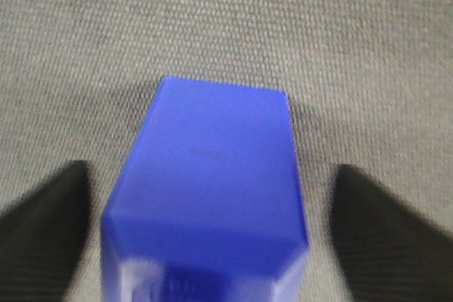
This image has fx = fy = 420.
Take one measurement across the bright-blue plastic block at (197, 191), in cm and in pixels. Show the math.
Actual size ~ 4.4 cm
Opposite edges: (112, 191), (299, 191)
Size in pixels = 299 - 112 = 187 px
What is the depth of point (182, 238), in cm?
8.7
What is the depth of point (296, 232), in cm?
9.0
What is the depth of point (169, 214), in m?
0.090
